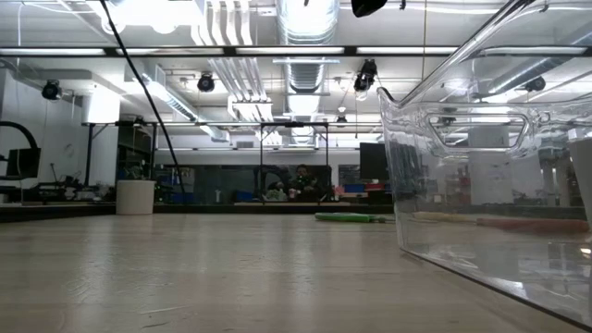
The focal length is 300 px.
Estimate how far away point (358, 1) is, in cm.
35.0
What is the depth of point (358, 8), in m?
0.34
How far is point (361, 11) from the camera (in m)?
0.34
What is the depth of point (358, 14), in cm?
34.6
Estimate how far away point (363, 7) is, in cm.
32.6
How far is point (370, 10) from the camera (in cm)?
33.8
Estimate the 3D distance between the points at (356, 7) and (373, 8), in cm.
1.9
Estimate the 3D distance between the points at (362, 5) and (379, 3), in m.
0.02
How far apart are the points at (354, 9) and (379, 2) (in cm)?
3.4
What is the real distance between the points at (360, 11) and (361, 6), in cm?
0.8
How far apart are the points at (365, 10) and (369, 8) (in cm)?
0.6
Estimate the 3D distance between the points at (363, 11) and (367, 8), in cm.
0.8
